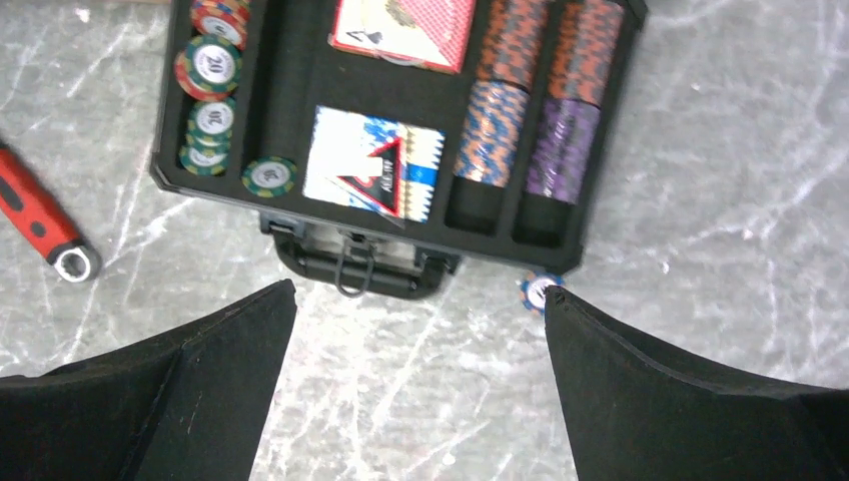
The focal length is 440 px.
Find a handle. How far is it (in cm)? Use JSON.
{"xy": [30, 207], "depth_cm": 36.8}
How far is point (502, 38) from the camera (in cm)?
29.3
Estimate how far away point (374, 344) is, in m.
0.394
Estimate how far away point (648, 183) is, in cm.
36.9
